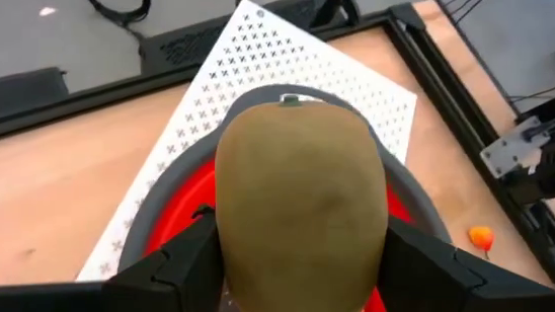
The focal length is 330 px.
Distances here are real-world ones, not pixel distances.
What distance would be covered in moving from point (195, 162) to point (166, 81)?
270mm

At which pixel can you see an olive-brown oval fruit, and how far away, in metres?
(301,192), 0.081 metres

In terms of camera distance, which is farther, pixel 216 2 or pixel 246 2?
pixel 216 2

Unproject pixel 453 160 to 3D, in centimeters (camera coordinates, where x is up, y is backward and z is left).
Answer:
(-0.8, -54.9, -29.0)

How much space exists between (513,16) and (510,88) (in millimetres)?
707

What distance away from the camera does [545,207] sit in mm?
554

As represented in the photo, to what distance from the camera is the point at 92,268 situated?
0.680 ft

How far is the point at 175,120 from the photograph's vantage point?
0.26m

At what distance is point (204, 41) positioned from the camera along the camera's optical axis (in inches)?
30.71

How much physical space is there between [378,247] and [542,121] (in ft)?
2.36

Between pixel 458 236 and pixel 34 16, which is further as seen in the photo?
pixel 34 16

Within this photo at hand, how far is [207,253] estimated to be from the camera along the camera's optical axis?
0.254ft

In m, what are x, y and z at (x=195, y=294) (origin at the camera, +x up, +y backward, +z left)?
(-0.030, -0.070, 0.018)

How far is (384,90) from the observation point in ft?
1.17

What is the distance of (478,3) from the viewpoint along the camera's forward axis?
235.5cm

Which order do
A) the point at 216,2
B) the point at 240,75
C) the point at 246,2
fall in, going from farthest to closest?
1. the point at 216,2
2. the point at 246,2
3. the point at 240,75

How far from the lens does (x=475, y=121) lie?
580mm

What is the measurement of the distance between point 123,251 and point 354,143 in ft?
0.39
